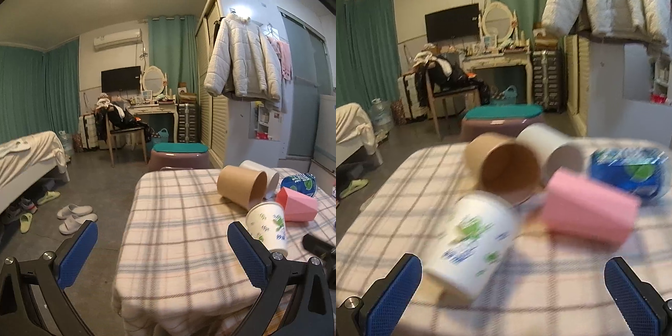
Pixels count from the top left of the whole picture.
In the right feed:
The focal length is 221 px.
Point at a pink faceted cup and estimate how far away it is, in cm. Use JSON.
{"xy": [589, 207], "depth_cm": 20.6}
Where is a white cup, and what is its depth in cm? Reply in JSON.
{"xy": [554, 150], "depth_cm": 27.8}
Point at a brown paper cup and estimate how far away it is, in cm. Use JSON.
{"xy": [507, 164], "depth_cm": 33.6}
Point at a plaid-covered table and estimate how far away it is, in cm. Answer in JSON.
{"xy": [586, 275], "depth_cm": 19.8}
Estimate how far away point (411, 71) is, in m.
2.47
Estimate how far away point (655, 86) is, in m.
2.37
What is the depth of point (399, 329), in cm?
16.4
